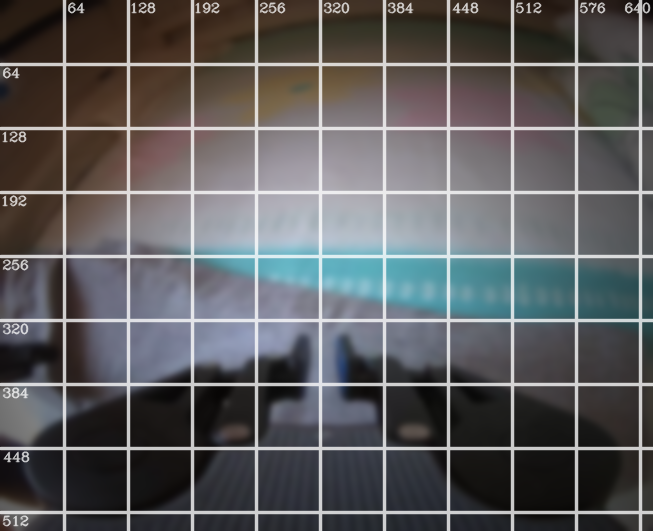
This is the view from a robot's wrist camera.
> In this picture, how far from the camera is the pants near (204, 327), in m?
0.243 m, roughly.
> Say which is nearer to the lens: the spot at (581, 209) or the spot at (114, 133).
That's the spot at (581, 209).
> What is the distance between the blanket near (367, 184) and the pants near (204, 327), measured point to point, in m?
Around 0.220 m.
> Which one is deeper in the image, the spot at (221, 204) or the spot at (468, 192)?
It would be the spot at (221, 204).
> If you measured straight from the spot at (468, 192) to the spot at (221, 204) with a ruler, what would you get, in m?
0.282 m or so.
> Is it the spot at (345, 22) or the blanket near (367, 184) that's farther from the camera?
The more distant is the spot at (345, 22).
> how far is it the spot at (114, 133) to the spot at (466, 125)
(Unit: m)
Best guess: 0.873 m.
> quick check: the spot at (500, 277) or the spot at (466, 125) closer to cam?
Closer: the spot at (500, 277)
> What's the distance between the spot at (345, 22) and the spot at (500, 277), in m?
Close to 1.136 m.
